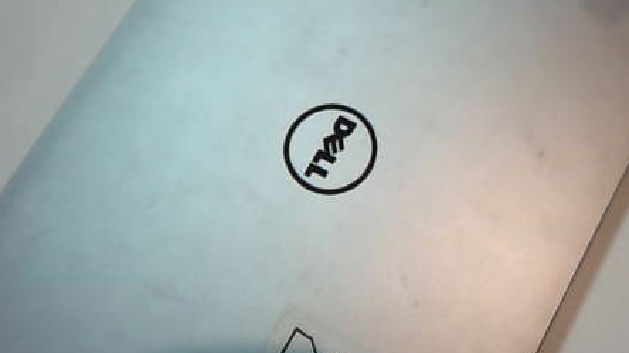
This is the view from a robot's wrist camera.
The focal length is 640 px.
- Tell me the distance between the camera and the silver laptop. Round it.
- 27 centimetres
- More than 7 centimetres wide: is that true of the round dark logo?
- no
